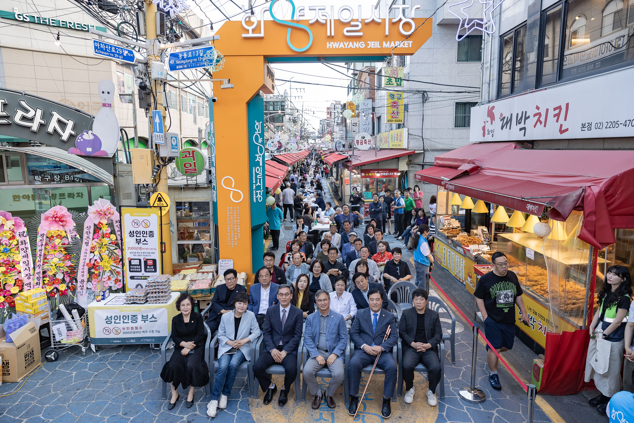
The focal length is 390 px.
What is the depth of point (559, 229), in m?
5.270
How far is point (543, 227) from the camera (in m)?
5.484
